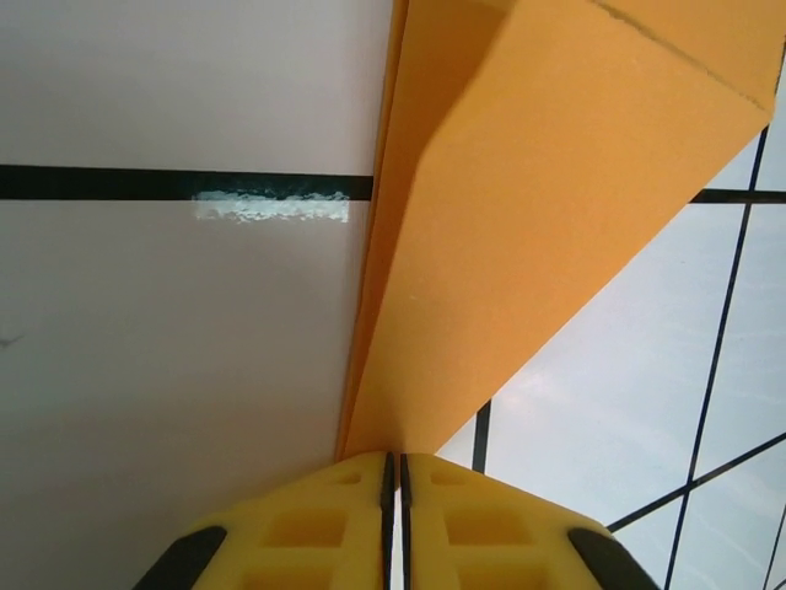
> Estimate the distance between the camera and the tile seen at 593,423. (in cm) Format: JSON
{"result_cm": 13.0}
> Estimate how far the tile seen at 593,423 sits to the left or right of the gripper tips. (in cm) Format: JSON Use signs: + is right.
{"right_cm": 5.3}
